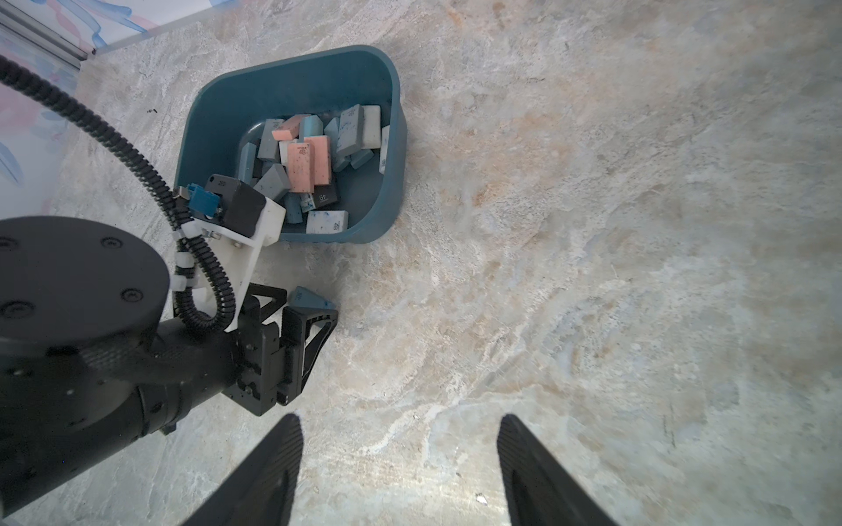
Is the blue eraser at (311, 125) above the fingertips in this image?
yes
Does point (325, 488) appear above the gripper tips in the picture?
no
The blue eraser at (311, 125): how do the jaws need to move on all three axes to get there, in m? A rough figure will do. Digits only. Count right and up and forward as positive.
[-0.10, 0.07, 0.28]
